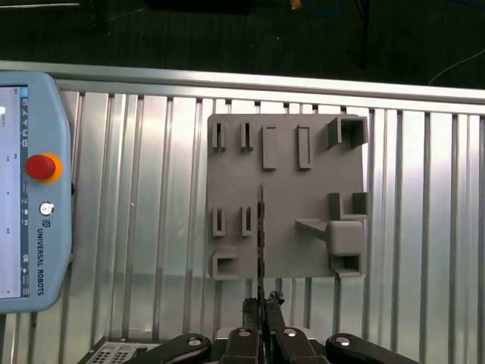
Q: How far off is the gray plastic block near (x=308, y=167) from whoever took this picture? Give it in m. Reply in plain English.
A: 0.385 metres from the camera.
